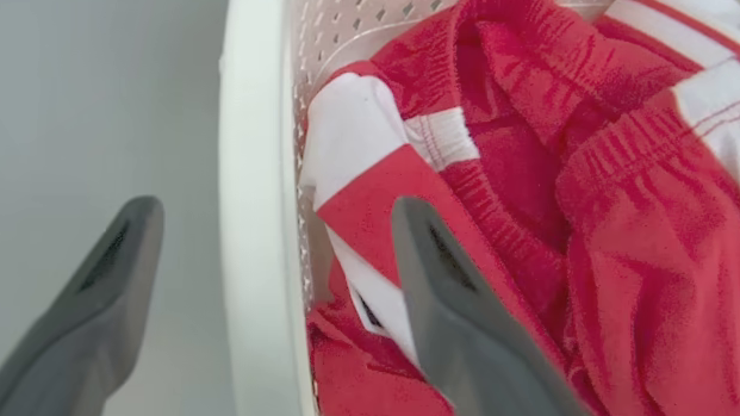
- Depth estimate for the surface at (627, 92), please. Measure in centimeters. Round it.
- It's roughly 19 cm from the lens.
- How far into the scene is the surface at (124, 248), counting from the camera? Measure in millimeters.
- Around 90 mm.
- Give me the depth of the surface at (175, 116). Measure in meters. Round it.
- That's 0.23 m.
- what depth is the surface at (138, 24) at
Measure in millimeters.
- Looks like 226 mm.
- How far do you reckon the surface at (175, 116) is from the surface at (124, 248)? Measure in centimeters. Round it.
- Just about 15 cm.
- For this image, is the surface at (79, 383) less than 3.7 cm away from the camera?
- No.
